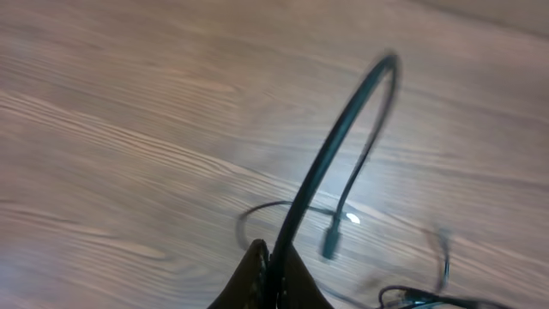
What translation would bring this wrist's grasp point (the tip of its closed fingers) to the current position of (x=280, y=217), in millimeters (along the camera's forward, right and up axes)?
(335, 8, -63)

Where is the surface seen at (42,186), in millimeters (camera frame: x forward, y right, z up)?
(439, -371, -50)

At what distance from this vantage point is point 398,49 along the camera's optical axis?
1.580ft

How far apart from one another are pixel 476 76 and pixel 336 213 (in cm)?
33.8

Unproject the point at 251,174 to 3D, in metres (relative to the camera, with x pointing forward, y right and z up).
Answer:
(0.442, -0.037, -0.031)

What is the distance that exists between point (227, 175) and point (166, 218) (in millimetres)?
114

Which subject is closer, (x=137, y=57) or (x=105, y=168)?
(x=105, y=168)

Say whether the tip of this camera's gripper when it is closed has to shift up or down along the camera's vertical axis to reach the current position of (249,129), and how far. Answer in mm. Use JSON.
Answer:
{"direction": "up", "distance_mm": 76}

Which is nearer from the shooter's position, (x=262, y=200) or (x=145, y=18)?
(x=262, y=200)

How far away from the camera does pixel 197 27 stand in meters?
0.490

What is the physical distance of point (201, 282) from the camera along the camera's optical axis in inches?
16.27

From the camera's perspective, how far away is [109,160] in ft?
1.464

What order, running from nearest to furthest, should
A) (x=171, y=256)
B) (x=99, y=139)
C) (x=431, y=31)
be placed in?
1. (x=171, y=256)
2. (x=99, y=139)
3. (x=431, y=31)

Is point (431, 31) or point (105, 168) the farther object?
point (431, 31)

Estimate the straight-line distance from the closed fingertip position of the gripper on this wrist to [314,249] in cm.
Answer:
35.0

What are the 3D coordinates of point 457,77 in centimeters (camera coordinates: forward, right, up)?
(47.3, 31.2, 13.2)

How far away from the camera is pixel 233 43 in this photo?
48.4 cm

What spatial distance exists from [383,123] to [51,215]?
548mm

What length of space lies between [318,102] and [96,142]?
370 mm

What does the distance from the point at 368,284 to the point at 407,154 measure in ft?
0.689

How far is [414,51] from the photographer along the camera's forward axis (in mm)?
481

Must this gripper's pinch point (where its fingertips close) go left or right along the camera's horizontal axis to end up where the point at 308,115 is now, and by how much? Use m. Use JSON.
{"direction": "right", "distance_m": 0.055}

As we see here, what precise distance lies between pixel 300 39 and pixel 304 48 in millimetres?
19

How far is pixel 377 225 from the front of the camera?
428 millimetres

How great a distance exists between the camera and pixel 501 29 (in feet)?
1.598

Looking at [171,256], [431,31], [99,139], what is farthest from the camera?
[431,31]

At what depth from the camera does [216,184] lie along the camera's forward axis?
439mm
